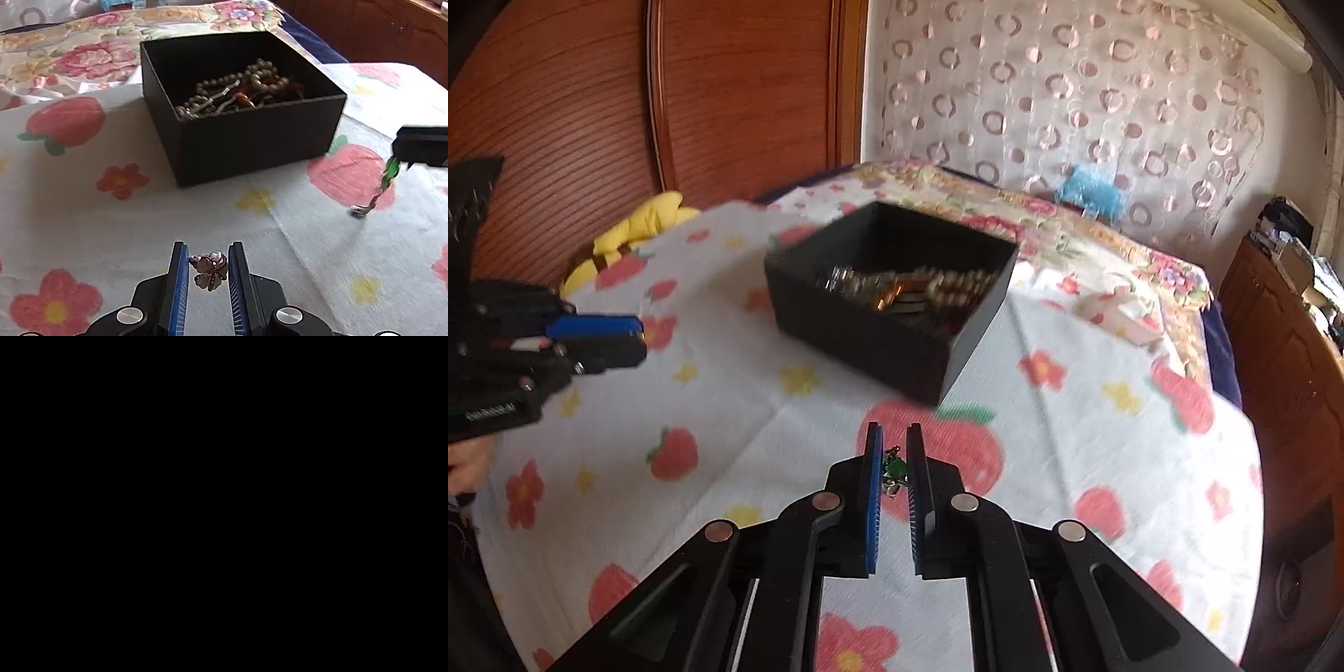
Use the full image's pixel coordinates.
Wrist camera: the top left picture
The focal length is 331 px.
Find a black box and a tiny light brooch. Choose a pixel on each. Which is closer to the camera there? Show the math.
Black box: at (251, 138), depth ≈ 21.7 cm
Tiny light brooch: at (208, 271), depth ≈ 13.2 cm
Comparison: 13.2 < 21.7
Closer: tiny light brooch
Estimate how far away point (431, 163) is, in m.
0.16
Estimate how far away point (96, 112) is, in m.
0.29
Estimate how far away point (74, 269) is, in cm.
17.7
